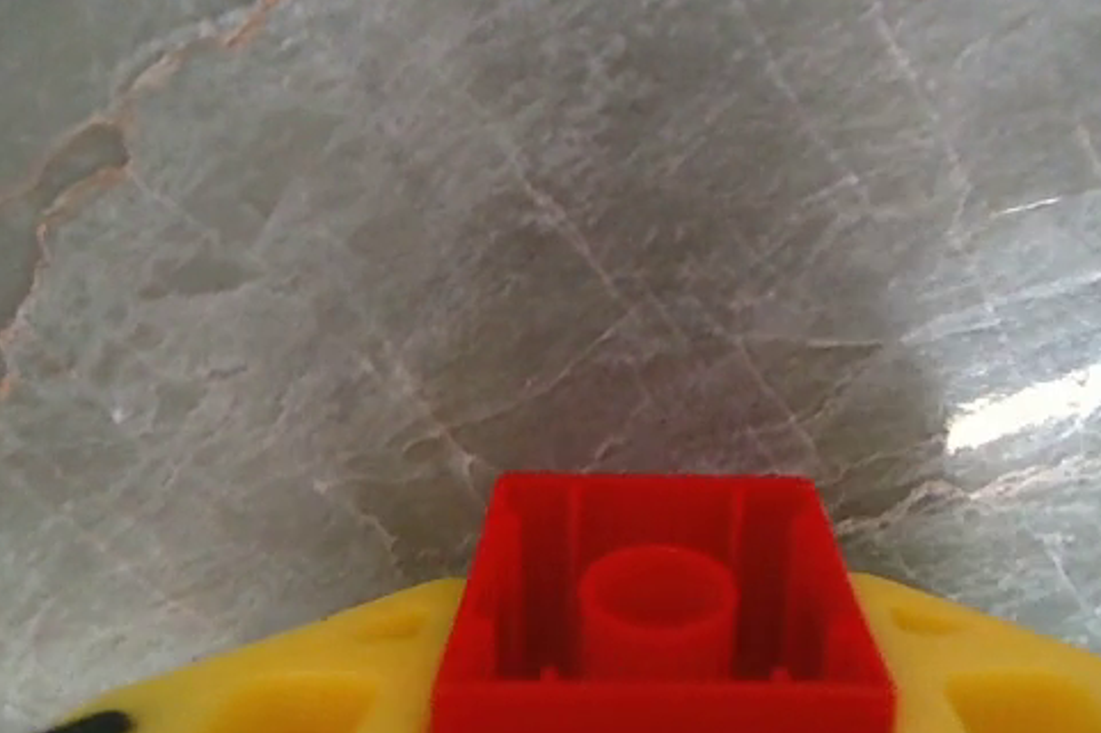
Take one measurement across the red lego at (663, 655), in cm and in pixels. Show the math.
Physical size ~ 3.1 cm
Opposite edges: (445, 655), (877, 655)
Size in pixels = 877 - 445 = 432 px
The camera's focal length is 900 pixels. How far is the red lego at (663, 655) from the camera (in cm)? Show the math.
Distance from the camera = focal length * physical size / size in pixels = 900 * 3.1 / 432 = 6.5 cm
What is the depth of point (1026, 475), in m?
0.091
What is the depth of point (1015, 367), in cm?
8.8
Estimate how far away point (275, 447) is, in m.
0.089
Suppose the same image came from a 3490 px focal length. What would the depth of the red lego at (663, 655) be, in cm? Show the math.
Distance from the camera = focal length * physical size / size in pixels = 3490 * 3.1 / 432 = 25.0 cm
